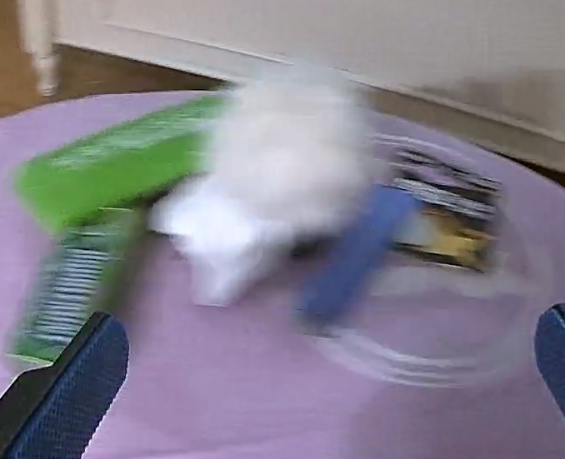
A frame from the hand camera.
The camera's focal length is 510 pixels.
So how far away from us is the blue strip at x=354, y=255 in this picture? Reply in plain English.
Its depth is about 221 mm.
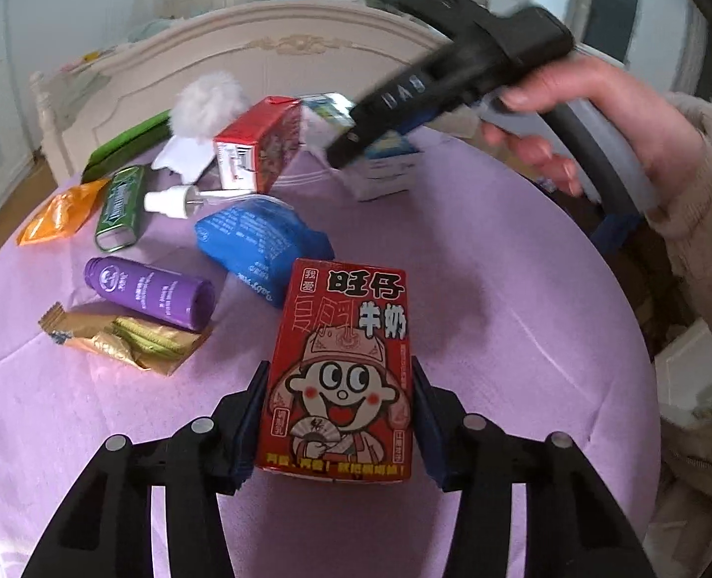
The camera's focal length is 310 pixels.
So how far away from us is the surface at x=284, y=95 in this picture? Reply in plain English.
Its depth is about 855 mm.
